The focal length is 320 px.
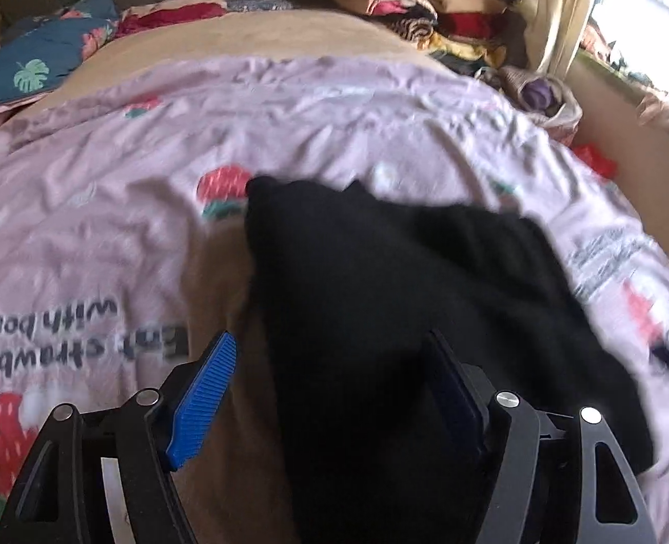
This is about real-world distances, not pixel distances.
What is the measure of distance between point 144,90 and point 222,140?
20.1 centimetres

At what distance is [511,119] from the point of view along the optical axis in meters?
0.45

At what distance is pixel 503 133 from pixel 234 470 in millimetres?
525

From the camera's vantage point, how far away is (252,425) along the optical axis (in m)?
0.14

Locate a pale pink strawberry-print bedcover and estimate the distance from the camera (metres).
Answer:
(120, 176), 0.245 metres

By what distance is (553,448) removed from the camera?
0.06m

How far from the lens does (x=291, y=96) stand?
38.8 cm

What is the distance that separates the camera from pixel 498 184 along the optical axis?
0.30 meters

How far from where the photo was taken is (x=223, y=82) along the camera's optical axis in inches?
15.45

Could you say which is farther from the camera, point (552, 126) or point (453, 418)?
point (552, 126)

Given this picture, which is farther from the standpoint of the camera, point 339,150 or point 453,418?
point 339,150

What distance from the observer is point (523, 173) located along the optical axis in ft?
1.12

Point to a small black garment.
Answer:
(404, 300)

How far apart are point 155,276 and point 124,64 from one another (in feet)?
2.52

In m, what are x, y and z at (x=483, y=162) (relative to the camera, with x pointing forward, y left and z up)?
(0.340, -0.183, 0.132)

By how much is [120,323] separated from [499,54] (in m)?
1.88

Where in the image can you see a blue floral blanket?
(19, 68)

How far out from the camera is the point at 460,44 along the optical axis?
116.4cm

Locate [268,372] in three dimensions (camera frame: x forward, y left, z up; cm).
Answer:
(16.2, 3.5, -5.4)
